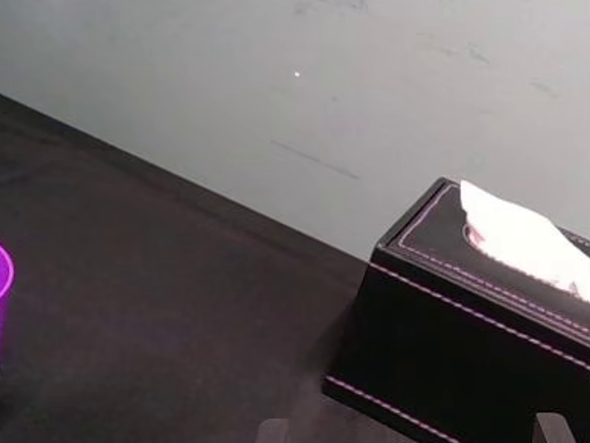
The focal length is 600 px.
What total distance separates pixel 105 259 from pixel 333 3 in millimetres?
412

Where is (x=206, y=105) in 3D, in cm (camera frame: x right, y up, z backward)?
(-10.8, 14.3, -77.0)

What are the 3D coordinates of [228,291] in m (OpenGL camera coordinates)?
(-0.040, -0.044, -0.379)

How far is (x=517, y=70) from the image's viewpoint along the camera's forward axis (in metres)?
0.590

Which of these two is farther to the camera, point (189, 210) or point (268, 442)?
point (189, 210)

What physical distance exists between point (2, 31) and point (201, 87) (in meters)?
0.318

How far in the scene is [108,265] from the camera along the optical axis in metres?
0.372

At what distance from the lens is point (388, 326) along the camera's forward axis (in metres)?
0.285

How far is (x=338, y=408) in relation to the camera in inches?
12.24

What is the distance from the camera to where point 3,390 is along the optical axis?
0.276 m

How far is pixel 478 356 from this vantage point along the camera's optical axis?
10.59 inches

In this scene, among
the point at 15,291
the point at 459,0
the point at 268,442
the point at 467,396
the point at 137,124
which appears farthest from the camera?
the point at 137,124

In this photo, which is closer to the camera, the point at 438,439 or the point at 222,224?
the point at 438,439

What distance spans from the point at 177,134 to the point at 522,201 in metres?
0.444

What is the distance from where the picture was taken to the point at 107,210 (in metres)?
0.425

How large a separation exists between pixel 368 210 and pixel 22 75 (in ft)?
1.743

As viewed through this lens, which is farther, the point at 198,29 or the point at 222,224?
the point at 198,29

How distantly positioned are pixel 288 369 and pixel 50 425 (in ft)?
0.388

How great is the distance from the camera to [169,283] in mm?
371

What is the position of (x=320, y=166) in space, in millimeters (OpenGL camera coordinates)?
(32, 65, -726)

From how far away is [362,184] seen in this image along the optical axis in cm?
70.8

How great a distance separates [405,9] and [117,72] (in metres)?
0.393

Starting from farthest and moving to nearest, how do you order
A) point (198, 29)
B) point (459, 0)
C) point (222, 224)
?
point (198, 29) > point (459, 0) > point (222, 224)
